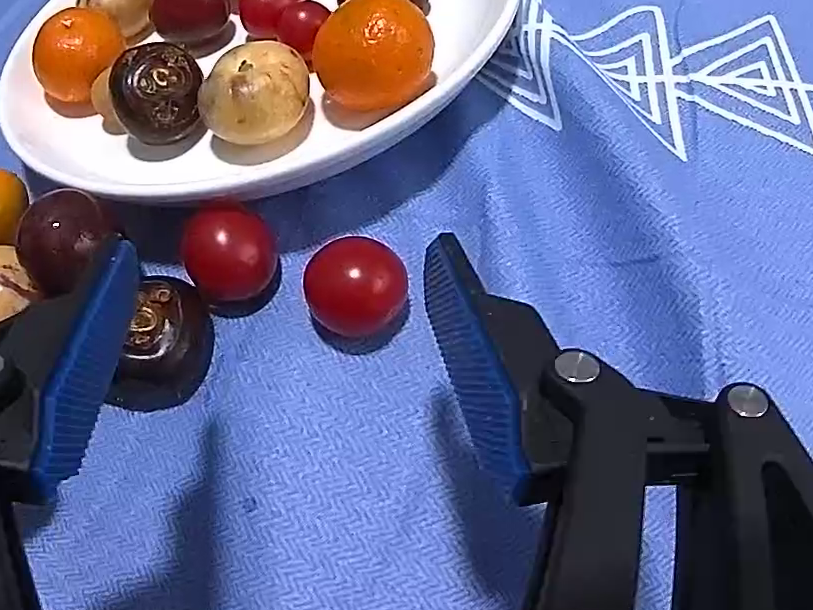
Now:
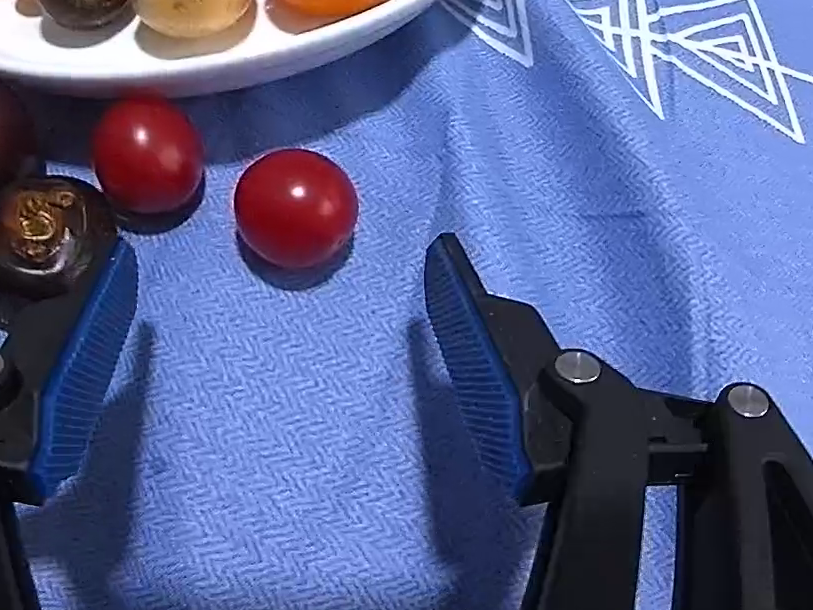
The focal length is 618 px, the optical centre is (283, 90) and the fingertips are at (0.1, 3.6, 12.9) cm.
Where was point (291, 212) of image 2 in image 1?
[350, 291]
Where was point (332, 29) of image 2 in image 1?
[381, 123]
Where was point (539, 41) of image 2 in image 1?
[564, 106]
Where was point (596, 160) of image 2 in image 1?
[618, 212]
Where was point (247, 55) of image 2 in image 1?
[307, 156]
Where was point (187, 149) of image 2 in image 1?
[262, 243]
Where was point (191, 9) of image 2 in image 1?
[254, 122]
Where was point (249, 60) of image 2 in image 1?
[309, 161]
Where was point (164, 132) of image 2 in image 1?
[241, 231]
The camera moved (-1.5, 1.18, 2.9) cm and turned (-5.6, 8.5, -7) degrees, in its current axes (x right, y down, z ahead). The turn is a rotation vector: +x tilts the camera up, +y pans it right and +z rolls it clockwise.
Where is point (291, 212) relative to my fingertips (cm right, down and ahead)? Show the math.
Same point in image 1: (350, 291)
Lens distortion: small
Corrected for the turn = (350, 291) rotated by (5.6, -8.5, 7) degrees = (237, 227)
Disparity in x = 237 - 291 = -54 px
Pixels from centre = 237 - 283 = -46 px
Depth = (focal length * move right - pixels from centre * move ahead) / disparity = (618 * (-1.5) - (-46) * 2.9) / (-54) = (-927 - (-133.4)) / (-54) = -793.6 / (-54) = 14.7 cm
Right of the camera = (x - centre x) * depth / focal length = (291 - 283) * 14.7 / 618 = 0.2 cm
Down from the camera = (y - centre y) * depth / focal length = (212 - 90) * 14.7 / 618 = 2.9 cm
From the fingertips = (right, down, depth) - fingertips = (0.2, 2.9, 14.7) - (0.1, 3.6, 12.9) = (0.1, -0.7, 1.8) cm
Between the fingers? no
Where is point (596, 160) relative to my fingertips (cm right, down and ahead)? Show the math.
Same point in image 1: (618, 212)
Lens distortion: too large to triangulate
Depth by eye: about 16.2 cm
Right of the camera: about 9.1 cm
Down from the camera: about 2.0 cm
From the fingertips = (right, down, depth) - fingertips = (9.1, 2.0, 16.2) - (0.1, 3.6, 12.9) = (9.0, -1.6, 3.3) cm
Between the fingers? no
